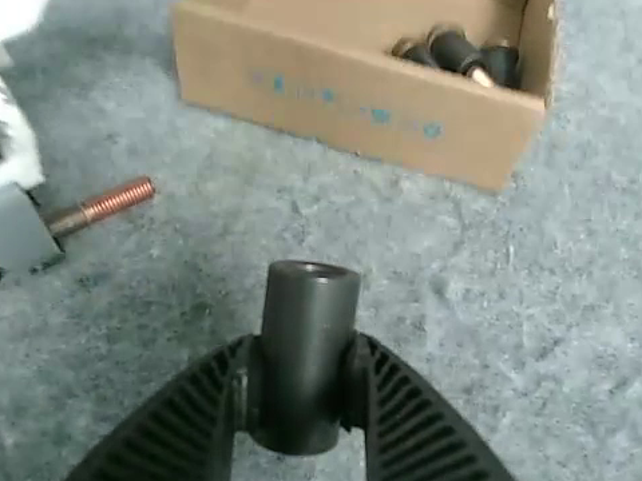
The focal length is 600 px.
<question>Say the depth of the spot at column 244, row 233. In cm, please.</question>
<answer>About 23.9 cm.</answer>
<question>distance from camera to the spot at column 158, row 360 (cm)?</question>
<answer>About 20.7 cm.</answer>
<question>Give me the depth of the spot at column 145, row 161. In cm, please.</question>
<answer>About 25.6 cm.</answer>
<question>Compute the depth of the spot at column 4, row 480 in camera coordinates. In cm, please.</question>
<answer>About 18.2 cm.</answer>
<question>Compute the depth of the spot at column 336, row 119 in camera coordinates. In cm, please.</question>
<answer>About 25.5 cm.</answer>
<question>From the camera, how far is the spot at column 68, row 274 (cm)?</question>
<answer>About 22.2 cm.</answer>
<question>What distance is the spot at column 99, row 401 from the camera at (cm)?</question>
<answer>About 19.7 cm.</answer>
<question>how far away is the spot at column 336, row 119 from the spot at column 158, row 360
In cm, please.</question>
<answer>About 12.1 cm.</answer>
